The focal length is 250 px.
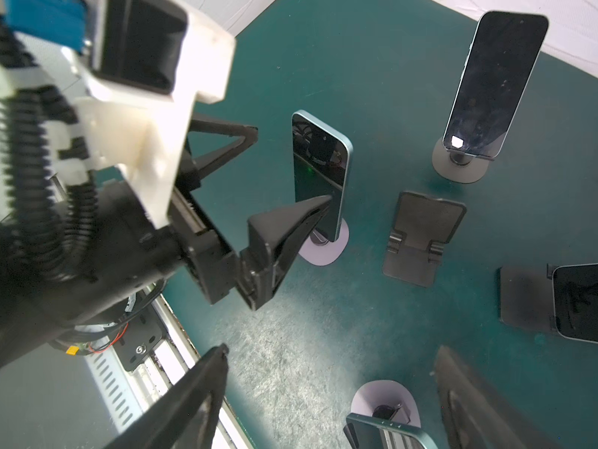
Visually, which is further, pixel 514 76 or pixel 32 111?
pixel 514 76

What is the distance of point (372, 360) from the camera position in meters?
0.324

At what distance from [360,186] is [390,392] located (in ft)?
0.888

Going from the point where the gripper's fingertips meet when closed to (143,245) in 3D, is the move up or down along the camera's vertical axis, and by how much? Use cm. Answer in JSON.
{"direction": "up", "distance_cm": 3.8}

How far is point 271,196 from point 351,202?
0.137 meters

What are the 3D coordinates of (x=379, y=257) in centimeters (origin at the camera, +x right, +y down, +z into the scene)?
(11.9, 4.5, 35.8)

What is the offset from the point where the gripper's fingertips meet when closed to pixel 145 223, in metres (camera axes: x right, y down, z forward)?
(-0.089, -0.048, 0.046)

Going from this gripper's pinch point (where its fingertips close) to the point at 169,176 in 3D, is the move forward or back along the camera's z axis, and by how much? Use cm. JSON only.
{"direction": "forward", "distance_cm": 2.6}

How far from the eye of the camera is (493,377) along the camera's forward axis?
28.1 centimetres

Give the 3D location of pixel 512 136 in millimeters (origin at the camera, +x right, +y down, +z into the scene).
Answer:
(336, -131, 352)

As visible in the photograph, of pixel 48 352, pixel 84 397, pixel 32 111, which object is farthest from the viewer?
pixel 48 352

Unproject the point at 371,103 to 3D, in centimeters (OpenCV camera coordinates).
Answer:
(13.4, -20.6, 43.7)

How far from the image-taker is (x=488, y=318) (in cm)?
29.8

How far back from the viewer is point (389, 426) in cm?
18.8

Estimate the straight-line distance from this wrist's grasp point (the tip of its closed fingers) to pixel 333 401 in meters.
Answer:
0.284

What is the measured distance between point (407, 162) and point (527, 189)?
0.566 feet

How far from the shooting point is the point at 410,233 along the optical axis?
11.61 inches

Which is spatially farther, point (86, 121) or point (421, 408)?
point (421, 408)

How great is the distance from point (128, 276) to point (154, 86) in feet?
0.290

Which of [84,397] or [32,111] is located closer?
[32,111]

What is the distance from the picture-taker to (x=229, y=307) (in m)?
0.399

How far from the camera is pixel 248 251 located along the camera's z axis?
5.93 inches

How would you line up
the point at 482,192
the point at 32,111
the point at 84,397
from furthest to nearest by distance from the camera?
the point at 84,397
the point at 482,192
the point at 32,111

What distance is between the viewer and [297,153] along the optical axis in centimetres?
26.4

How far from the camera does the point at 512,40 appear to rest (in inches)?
9.71

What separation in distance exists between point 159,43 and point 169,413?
10.8cm

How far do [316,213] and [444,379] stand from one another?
4.61 inches
